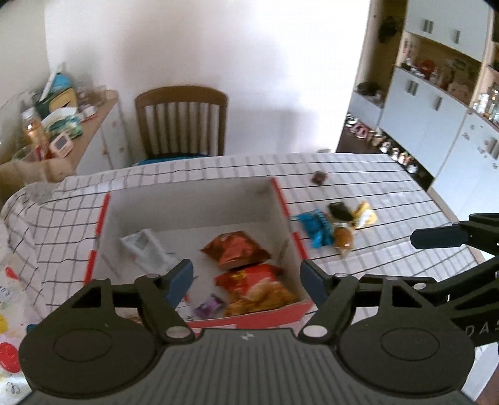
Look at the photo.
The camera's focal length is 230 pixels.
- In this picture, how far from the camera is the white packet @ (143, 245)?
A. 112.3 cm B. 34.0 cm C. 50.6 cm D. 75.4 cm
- B
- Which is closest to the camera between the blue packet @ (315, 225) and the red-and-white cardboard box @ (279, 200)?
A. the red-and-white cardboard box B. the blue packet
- A
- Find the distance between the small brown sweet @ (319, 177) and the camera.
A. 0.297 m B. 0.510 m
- B
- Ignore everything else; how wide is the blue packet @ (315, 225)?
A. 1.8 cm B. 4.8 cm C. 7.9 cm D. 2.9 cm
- B
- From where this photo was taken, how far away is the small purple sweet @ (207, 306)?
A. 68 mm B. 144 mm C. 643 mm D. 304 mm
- D
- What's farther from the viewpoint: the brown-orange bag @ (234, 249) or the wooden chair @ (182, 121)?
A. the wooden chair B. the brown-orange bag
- A
